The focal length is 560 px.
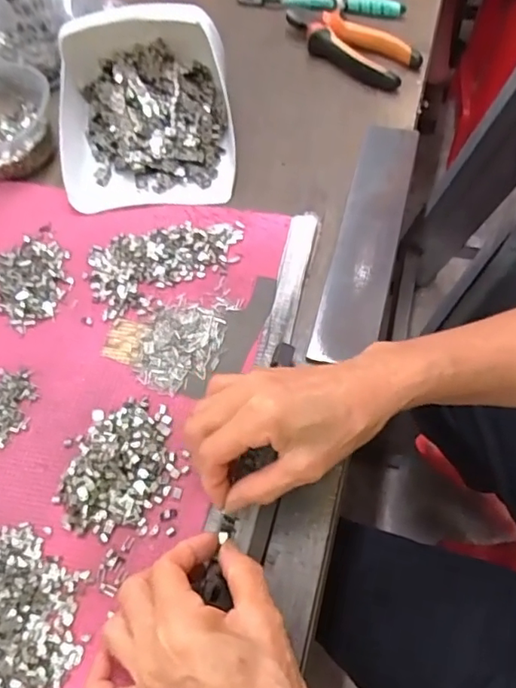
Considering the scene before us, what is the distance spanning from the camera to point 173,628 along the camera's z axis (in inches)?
10.48

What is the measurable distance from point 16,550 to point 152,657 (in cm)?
14.2

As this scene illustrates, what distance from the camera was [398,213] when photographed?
1.557 feet

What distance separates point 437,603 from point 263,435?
0.971 feet

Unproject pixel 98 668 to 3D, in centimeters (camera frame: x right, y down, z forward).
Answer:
(-8.9, 18.0, 30.7)

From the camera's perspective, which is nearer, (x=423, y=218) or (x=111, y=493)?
(x=111, y=493)

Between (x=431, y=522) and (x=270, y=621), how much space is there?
0.82 meters

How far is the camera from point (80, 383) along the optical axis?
0.42 m

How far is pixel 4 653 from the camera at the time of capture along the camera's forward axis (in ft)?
1.08

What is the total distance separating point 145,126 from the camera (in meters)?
0.51

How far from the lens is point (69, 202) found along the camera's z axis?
20.14 inches

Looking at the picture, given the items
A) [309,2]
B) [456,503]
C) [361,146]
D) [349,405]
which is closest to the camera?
[349,405]

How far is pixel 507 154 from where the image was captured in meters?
0.90

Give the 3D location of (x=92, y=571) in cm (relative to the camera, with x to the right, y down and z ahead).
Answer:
(-10.5, 14.5, 35.4)

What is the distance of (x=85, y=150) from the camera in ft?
1.76

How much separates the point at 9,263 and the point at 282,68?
32.9cm

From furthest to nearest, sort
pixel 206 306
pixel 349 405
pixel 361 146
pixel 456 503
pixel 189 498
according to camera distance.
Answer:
pixel 456 503, pixel 361 146, pixel 206 306, pixel 189 498, pixel 349 405

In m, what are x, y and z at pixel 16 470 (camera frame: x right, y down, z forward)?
(-0.169, 0.089, 0.395)

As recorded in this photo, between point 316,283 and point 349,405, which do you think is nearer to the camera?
point 349,405

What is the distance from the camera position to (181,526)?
360mm

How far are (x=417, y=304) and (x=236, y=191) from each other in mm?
827

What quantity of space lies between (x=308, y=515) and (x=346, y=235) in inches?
9.04

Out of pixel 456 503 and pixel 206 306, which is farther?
pixel 456 503
